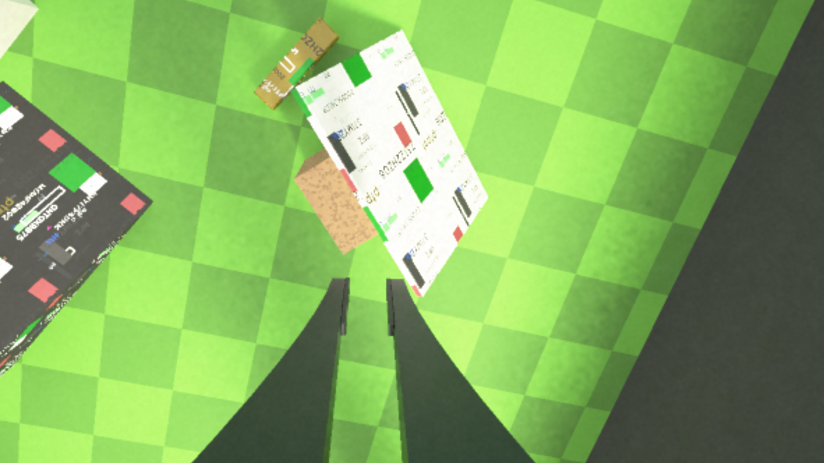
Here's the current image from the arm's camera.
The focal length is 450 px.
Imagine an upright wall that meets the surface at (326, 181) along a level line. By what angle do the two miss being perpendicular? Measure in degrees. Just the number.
0
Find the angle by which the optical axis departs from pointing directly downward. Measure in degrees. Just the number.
19
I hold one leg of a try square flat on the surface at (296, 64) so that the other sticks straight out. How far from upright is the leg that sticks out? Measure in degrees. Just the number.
0
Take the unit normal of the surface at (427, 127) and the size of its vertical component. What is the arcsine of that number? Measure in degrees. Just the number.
39
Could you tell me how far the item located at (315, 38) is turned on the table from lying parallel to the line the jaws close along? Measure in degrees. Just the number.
46
